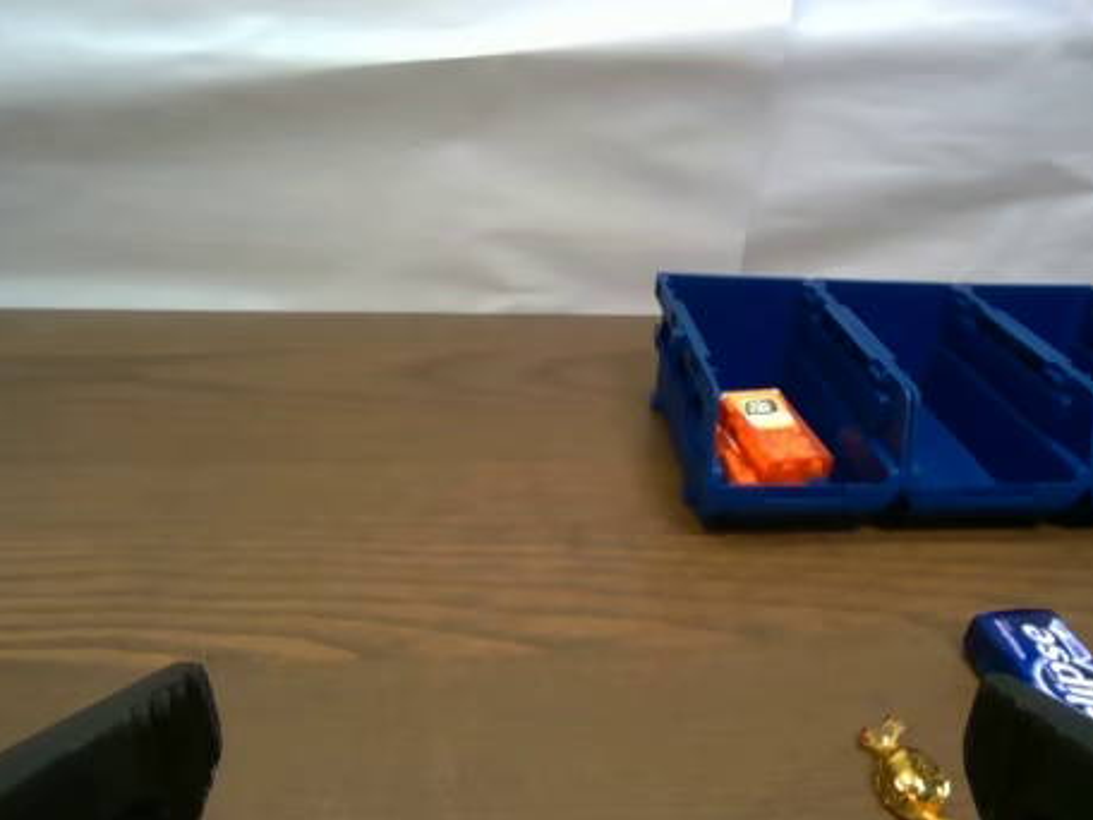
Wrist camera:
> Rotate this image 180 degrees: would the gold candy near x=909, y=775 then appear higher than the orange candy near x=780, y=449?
Yes
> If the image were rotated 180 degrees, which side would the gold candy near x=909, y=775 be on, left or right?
Left
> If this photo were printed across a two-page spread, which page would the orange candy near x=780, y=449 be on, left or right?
Right
